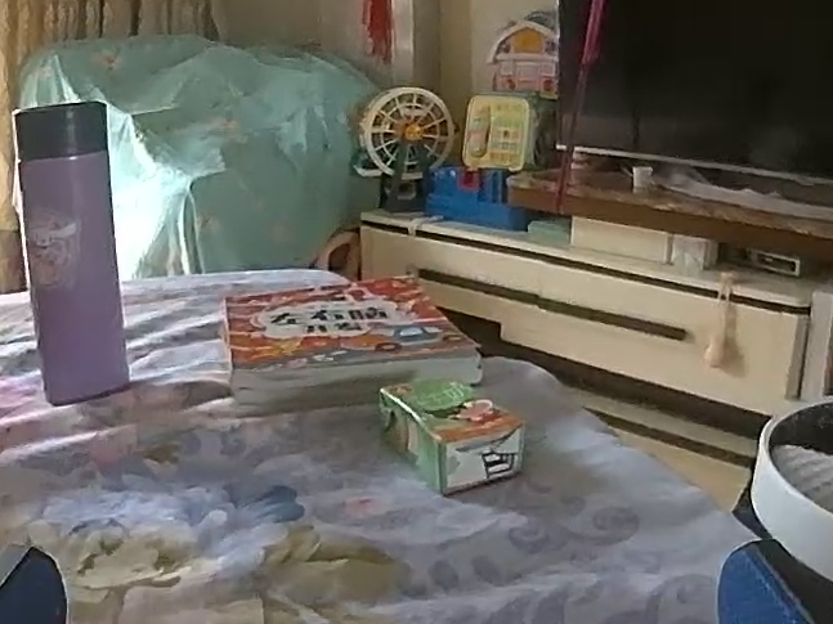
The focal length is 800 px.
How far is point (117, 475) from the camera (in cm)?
39.5
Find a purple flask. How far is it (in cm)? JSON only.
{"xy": [62, 146], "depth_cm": 44.4}
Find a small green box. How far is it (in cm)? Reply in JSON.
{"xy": [462, 441], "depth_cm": 38.1}
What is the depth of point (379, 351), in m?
0.488
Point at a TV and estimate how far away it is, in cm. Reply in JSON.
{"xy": [806, 12], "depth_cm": 130.3}
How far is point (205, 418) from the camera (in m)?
0.454
